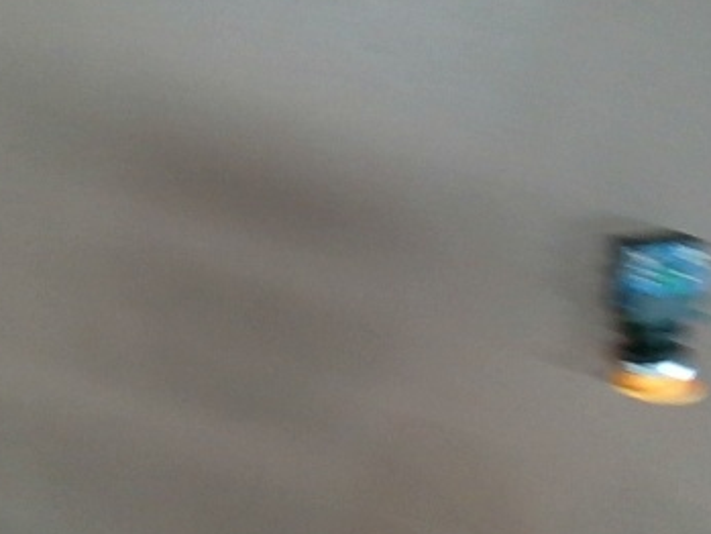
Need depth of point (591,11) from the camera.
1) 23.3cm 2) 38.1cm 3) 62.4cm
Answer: 2)
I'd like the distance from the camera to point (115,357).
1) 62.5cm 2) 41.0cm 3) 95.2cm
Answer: 2)
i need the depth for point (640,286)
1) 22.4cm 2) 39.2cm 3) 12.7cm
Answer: 2)
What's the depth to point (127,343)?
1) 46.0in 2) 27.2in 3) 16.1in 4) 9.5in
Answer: 3)
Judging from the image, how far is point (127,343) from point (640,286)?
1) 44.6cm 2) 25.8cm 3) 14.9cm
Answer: 2)
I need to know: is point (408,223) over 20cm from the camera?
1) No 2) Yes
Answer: 2)
